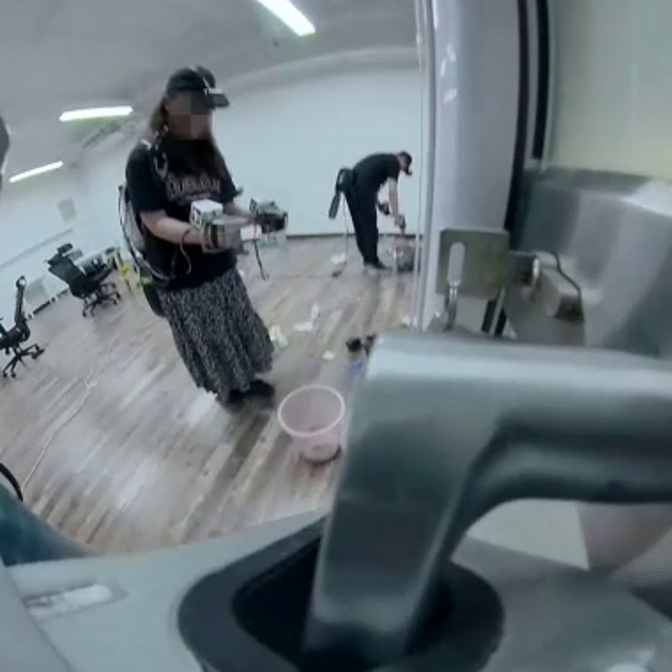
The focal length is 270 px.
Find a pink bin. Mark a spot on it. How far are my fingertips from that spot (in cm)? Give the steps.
Where the fingertips would meet: at (334, 501), depth ~ 10.7 cm
Pink bin: at (312, 421), depth ~ 130.7 cm
Forward = object depth - fingertip depth = 130.7 - 10.7 = 120.0 cm
Right of the fingertips ~ -18.7 cm
Down from the fingertips ~ 17.4 cm
Distance = sqrt(forward**2 + right**2 + down**2) = sqrt(120.0**2 + (-18.7)**2 + 17.4**2) = 122.7 cm
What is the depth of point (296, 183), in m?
3.511
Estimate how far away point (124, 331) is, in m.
2.416
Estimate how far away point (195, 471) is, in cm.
119.6
